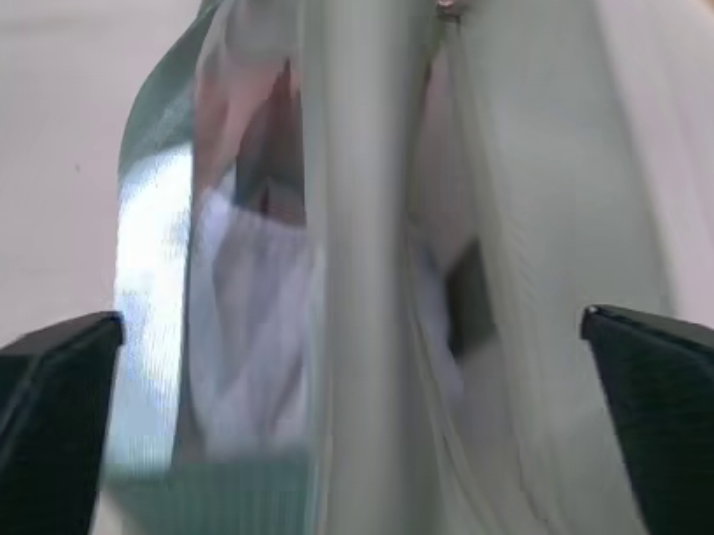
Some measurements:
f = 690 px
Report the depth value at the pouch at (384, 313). about 9.8 cm
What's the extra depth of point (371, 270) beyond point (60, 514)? about 2.9 cm
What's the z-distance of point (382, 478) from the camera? about 9.0 cm
